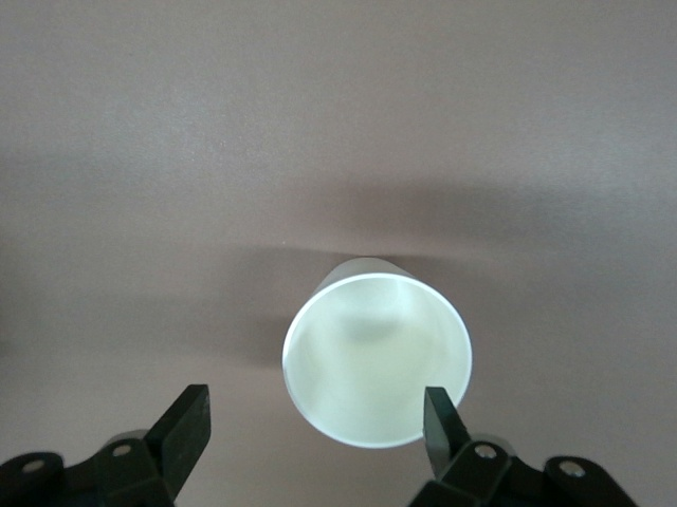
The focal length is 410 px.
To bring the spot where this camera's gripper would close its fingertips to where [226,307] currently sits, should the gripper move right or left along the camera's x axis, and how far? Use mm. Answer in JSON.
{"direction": "left", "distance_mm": 60}

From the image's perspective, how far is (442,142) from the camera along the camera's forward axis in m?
0.23

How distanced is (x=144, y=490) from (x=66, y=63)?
23.0 centimetres

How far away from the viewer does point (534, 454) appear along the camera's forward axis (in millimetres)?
272

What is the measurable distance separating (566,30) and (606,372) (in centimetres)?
20.6

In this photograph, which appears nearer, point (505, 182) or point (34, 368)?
point (505, 182)

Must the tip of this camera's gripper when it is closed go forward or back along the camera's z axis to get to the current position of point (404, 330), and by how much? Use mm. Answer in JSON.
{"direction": "forward", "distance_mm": 75}

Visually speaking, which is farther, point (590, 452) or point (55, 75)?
point (590, 452)

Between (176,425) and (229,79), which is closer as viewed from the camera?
(176,425)

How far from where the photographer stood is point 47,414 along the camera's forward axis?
0.26 metres

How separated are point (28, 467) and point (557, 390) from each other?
0.894 ft

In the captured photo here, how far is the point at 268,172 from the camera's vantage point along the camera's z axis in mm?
233

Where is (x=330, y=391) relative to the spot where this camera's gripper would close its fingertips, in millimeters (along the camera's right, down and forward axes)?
(5, 1, 31)

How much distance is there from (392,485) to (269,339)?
0.13 m

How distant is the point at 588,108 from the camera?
0.23 m

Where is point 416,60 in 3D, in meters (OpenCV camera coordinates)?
(0.040, -0.107, 0.222)

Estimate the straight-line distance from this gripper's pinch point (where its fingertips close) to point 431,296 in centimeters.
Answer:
7.8

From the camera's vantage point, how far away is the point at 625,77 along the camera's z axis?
22.4 centimetres

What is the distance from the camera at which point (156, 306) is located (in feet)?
0.81

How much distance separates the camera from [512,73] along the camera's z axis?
0.733 feet

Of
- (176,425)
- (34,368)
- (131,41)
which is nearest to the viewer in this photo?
(176,425)

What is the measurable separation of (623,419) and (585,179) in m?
0.16

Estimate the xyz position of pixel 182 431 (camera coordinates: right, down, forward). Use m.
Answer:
(-0.051, 0.055, 0.130)

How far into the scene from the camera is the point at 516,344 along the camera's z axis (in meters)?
0.26

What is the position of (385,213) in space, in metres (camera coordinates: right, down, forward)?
(0.025, -0.026, 0.239)

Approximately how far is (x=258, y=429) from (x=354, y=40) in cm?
24.1

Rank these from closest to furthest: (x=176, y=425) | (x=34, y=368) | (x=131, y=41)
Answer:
(x=176, y=425) → (x=131, y=41) → (x=34, y=368)
